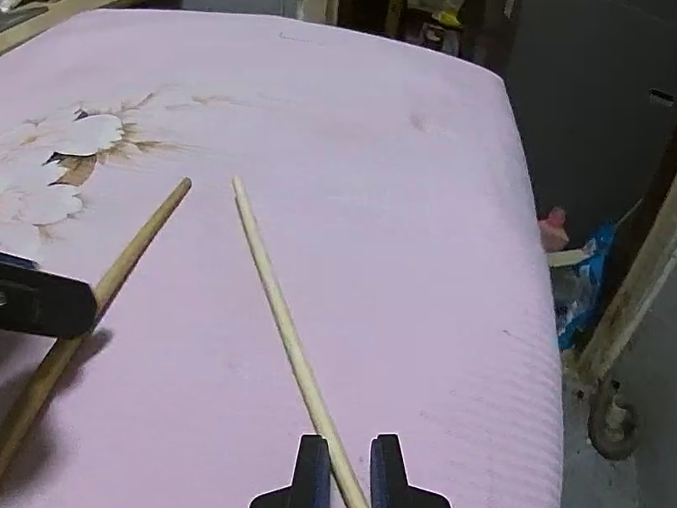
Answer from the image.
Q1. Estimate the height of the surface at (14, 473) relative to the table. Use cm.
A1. 0.0 centimetres

